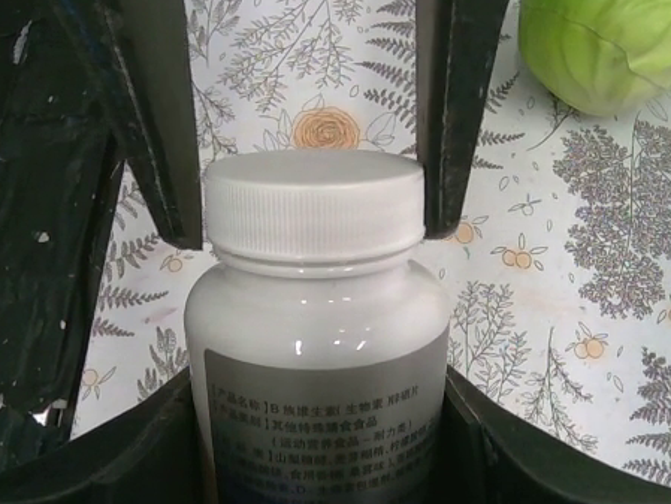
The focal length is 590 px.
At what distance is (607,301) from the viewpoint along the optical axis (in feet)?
1.068

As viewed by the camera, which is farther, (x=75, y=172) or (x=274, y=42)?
(x=274, y=42)

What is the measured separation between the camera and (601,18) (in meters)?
0.294

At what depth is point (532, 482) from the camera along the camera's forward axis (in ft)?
0.238

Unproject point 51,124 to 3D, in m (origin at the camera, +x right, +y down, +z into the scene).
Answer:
(-0.168, -0.075, 0.348)

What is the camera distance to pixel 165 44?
0.349 feet

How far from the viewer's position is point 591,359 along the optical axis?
0.313 m

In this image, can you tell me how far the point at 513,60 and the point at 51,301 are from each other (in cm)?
31.1

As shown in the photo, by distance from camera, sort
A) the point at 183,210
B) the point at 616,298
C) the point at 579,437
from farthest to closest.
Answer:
the point at 616,298 → the point at 579,437 → the point at 183,210

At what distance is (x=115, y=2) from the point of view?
0.285ft

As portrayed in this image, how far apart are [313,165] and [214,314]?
3.1 centimetres

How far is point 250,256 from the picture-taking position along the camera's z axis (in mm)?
92

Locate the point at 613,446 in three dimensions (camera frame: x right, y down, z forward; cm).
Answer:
(14.4, 10.0, 29.7)

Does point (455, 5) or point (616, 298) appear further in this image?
point (616, 298)

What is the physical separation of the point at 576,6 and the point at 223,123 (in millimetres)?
198

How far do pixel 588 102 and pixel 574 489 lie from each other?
307 mm

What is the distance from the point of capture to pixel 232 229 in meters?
0.094

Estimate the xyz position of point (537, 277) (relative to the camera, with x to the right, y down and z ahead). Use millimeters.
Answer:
(112, 15, 328)

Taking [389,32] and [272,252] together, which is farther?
[389,32]

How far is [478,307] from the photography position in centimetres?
32.0

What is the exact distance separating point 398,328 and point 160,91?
2.19 inches

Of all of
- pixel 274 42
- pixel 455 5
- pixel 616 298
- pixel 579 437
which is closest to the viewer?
pixel 455 5
